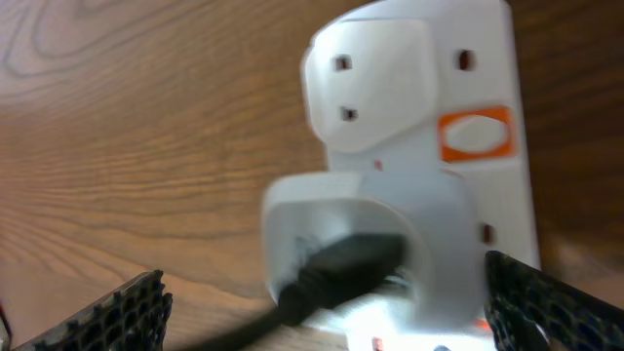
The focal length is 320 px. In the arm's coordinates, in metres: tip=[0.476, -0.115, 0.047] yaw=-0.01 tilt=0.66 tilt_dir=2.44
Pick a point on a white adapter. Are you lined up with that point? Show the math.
White adapter: at (410, 74)
Going straight down, the gripper lands at: (373, 249)
Gap right in the picture ≈ 0.023 m
Gap up in the picture ≈ 0.066 m
Picture right, in the arm's axes = (cos(yaw), sin(yaw)) = (cos(-0.01), sin(-0.01)) = (1.000, -0.010)
Picture up, in the arm's axes = (-sin(yaw), cos(yaw)) = (0.010, 1.000)
Move = gap right × picture right + gap up × picture up = 0.023 × (1.000, -0.010) + 0.066 × (0.010, 1.000) = (0.024, 0.066) m
New position = tip + move = (0.476, -0.115) + (0.024, 0.066) = (0.500, -0.049) m
Distance to move = √(0.024² + 0.066²) = 0.070 m
Lined up (within 0.02 m)? 0.070 ≥ 0.02, so no
